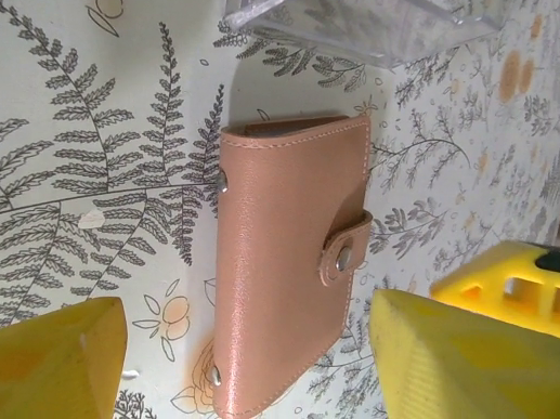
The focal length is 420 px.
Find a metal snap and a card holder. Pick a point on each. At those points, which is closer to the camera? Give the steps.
Metal snap: pixel (346, 253), depth ≈ 16.3 cm
Card holder: pixel (292, 223), depth ≈ 13.8 cm
Compare the depths: 13.8 < 16.3
Closer: card holder
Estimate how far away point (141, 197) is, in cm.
12.7
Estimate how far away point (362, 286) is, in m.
0.233
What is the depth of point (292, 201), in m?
0.135
